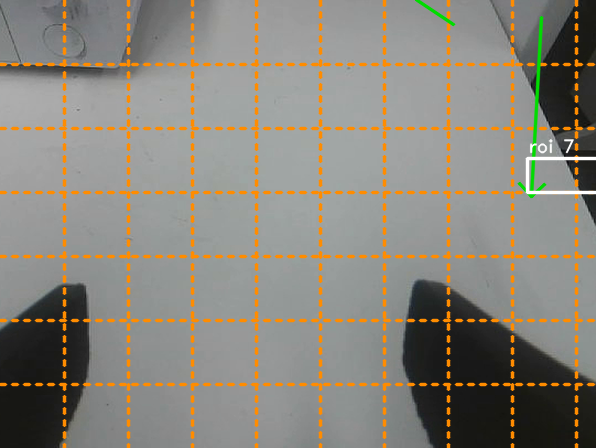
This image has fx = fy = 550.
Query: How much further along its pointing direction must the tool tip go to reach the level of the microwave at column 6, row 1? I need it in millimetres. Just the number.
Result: 392
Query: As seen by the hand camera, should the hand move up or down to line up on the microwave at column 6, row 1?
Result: up
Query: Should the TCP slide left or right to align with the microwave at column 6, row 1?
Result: left
